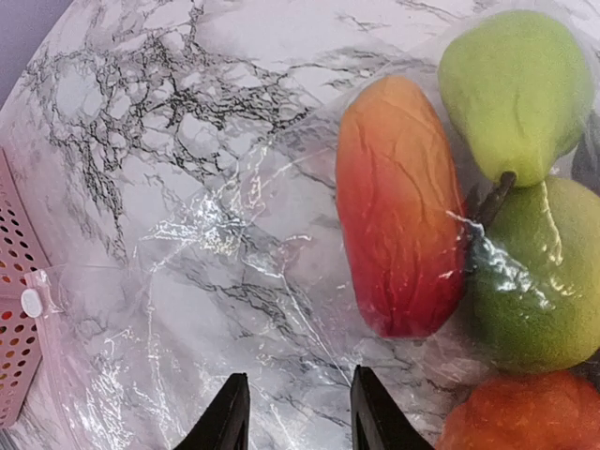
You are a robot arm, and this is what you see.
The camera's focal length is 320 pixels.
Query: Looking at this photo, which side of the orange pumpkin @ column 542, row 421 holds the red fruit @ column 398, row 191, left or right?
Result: Left
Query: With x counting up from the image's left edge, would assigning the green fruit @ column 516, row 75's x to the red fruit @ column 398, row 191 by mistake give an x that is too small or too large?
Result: Too large
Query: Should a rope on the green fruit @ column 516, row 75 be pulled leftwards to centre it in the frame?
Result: Yes
